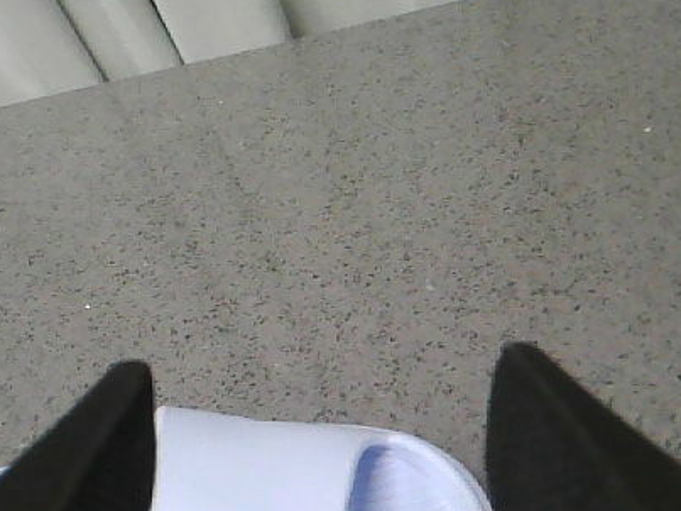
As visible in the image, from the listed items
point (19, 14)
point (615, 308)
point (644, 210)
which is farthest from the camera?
point (19, 14)

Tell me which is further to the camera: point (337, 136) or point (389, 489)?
point (337, 136)

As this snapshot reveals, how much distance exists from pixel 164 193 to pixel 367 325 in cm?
20.3

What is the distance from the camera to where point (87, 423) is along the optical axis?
0.094m

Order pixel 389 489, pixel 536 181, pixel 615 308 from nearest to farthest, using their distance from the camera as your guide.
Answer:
1. pixel 389 489
2. pixel 615 308
3. pixel 536 181

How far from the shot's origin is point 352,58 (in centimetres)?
59.5

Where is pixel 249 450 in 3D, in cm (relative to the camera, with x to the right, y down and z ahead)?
(-3.3, 7.1, 31.0)

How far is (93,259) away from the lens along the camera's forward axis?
1.673ft

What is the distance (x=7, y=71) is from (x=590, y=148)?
505 millimetres

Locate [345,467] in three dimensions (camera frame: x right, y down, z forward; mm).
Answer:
(2, 75, 301)

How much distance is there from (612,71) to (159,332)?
0.301 metres

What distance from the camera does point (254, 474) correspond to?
11.85 inches

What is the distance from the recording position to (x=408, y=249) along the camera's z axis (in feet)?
1.415

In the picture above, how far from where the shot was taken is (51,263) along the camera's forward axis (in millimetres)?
521

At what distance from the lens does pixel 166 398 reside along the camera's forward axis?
1.340ft

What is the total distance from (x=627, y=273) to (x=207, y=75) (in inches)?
15.23

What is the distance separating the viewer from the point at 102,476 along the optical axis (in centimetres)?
9.0

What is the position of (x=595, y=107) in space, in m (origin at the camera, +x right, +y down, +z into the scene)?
(0.145, -0.084, 0.470)

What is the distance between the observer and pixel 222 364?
16.24 inches

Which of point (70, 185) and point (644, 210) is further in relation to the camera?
point (70, 185)

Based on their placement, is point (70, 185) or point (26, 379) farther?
point (70, 185)

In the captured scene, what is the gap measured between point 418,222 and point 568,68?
15.1 centimetres

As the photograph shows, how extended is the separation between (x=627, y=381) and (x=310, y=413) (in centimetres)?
13.4
